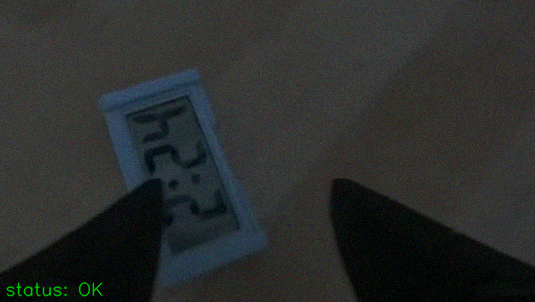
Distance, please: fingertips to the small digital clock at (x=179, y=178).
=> Around 0.028 meters.
